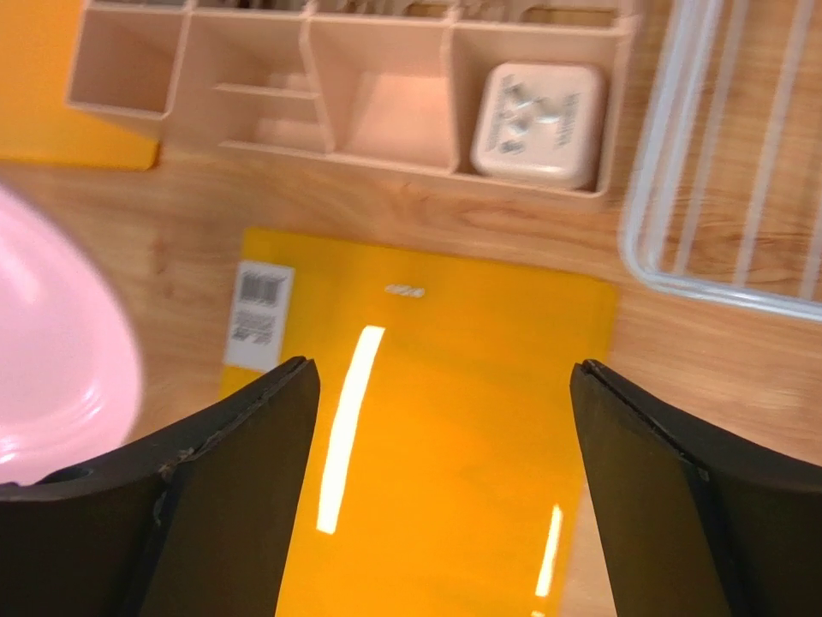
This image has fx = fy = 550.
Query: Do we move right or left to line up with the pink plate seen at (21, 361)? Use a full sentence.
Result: In this image, the pink plate seen at (21, 361) sits on the gripper's left.
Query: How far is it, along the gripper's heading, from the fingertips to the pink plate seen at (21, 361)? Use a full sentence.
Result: Counting only the direction the gripper points, the pink plate seen at (21, 361) is ahead of the jaw tips by 5 cm.
